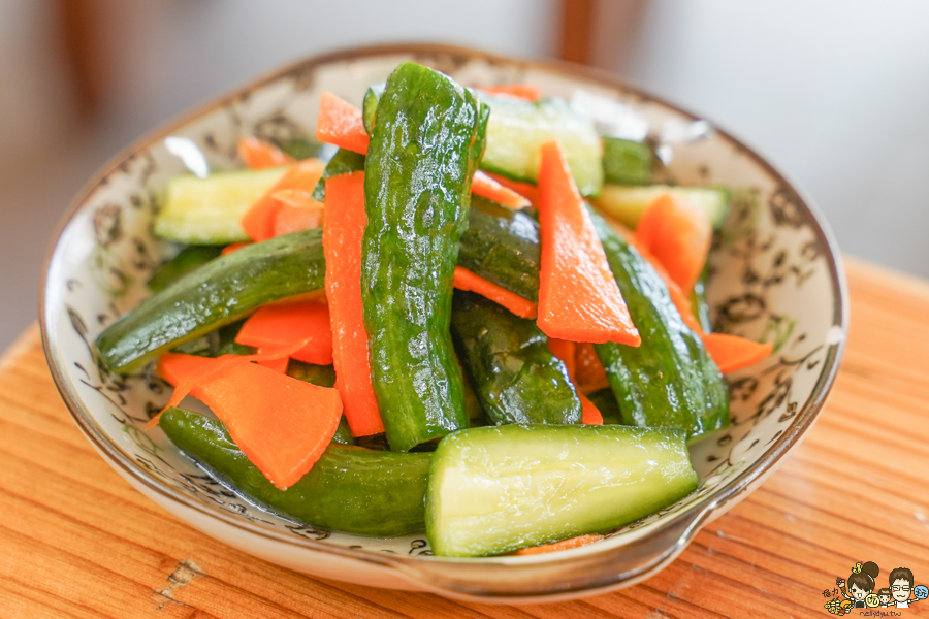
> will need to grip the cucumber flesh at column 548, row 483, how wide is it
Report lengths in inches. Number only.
0.7
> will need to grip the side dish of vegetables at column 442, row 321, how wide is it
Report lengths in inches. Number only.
4.7
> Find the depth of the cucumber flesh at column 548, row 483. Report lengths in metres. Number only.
0.164
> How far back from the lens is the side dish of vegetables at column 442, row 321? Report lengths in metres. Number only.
0.180
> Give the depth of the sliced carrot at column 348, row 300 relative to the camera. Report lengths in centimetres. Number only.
18.2
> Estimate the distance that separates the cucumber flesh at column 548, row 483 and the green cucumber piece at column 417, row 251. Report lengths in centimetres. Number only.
4.6
